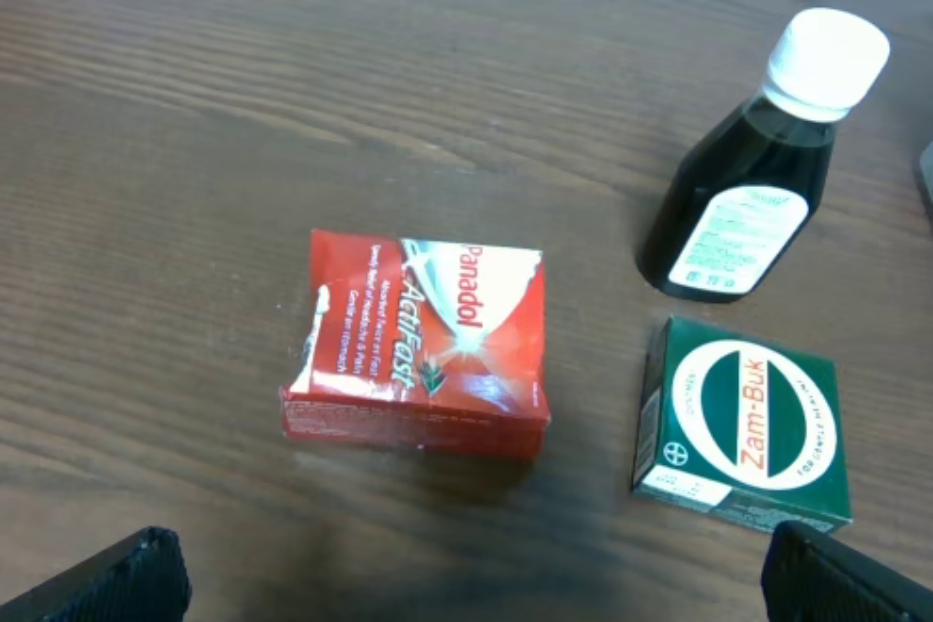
> Check whether the end effector's approach axis comes within 0.008m of the red Panadol box @ (421,343). Reply YES or NO.
NO.
> Lateral offset direction of the green Zam-Buk box @ (743,419) relative to the TCP: left or right?
Right.
> I need to line up with the dark bottle @ (749,180). How far sideways? Give it in m.
Right 0.099m.
